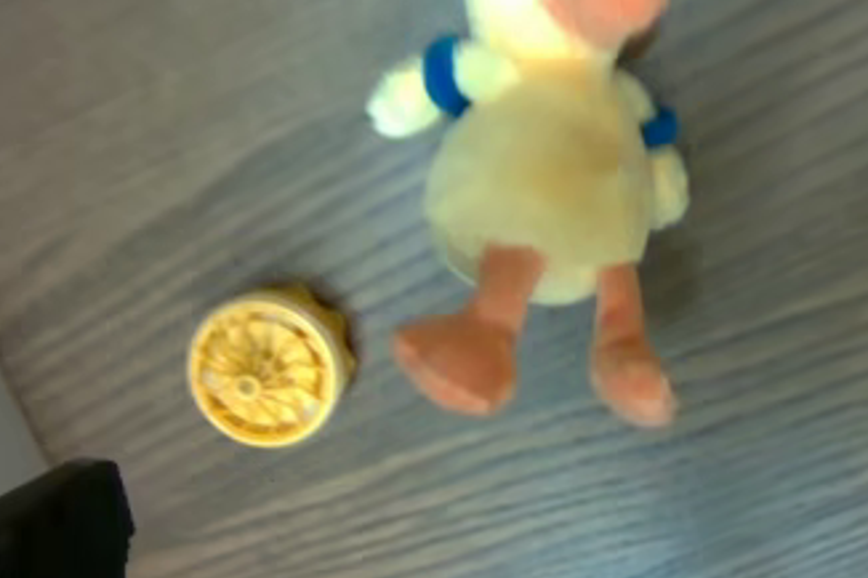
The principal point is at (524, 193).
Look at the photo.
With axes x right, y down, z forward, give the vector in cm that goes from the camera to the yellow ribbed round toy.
-8.3, 5.2, 28.3
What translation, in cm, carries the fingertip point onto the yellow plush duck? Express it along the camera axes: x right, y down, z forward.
0.9, -4.0, 12.7
